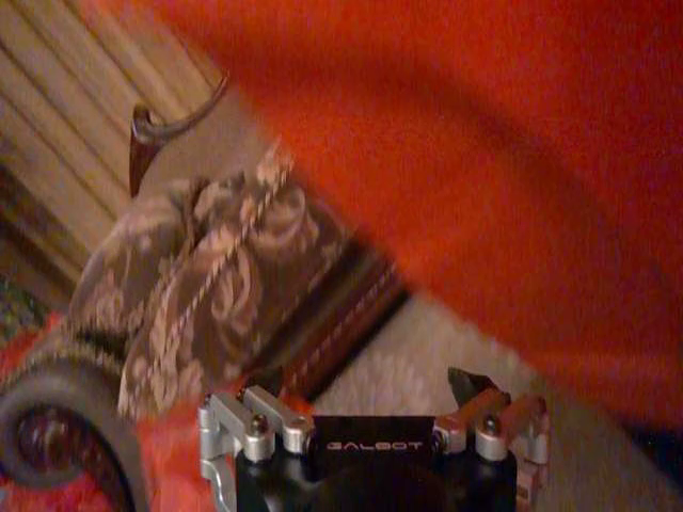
Give the depth of the point at (x=73, y=382) relative to the camera. Answer in cm. Leave out the unit.
84
Give me the depth of the point at (x=20, y=191). Answer in cm. Leave out the unit.
201
What's the z-distance of the point at (x=20, y=193) from the camera (cm)? Leave out the unit.
201
